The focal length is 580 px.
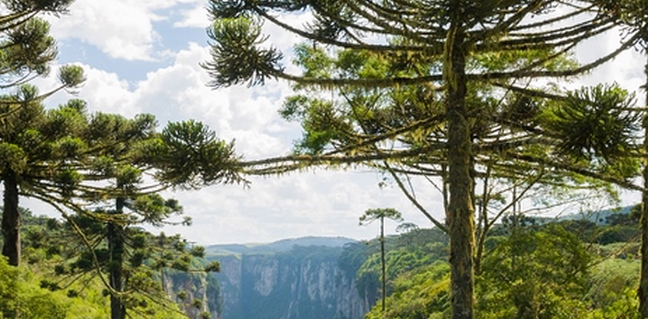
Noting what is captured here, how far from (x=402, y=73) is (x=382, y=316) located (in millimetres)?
31194

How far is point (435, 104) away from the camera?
9712mm

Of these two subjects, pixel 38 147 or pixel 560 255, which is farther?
pixel 38 147

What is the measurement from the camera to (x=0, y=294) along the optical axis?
1260cm

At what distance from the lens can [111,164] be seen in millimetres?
16256

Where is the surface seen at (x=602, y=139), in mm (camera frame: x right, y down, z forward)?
(2560, -210, 5780)

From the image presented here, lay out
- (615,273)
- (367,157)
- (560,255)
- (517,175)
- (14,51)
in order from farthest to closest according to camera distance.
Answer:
(615,273) → (14,51) → (560,255) → (517,175) → (367,157)

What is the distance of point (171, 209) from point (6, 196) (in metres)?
6.48

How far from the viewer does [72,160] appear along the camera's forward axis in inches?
618

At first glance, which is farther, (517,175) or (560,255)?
(560,255)

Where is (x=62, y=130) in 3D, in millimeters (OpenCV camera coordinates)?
(-7060, -768, 14808)

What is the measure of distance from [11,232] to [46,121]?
11.9 ft

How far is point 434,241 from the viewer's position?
7890 cm

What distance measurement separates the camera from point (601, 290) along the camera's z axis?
22857mm

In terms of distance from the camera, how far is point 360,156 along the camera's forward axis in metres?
7.21

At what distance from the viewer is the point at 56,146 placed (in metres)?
13.8

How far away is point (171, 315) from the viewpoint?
31.6 metres

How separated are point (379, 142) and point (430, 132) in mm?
1438

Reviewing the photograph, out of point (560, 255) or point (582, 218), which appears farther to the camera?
point (582, 218)

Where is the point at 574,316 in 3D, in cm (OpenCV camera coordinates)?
(388, 245, 990)

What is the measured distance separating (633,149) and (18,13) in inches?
327

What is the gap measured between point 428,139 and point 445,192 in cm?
521

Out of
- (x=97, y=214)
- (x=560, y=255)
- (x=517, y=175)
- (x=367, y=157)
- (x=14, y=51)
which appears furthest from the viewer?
(x=97, y=214)
